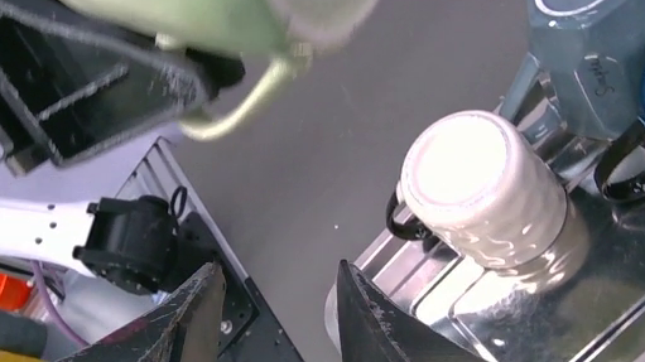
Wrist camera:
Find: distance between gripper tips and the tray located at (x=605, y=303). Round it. approximately 26 cm
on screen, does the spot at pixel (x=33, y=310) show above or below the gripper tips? below
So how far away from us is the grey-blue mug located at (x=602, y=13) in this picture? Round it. approximately 26 cm
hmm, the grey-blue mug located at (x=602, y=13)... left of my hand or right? right
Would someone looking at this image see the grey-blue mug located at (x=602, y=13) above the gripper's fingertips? yes
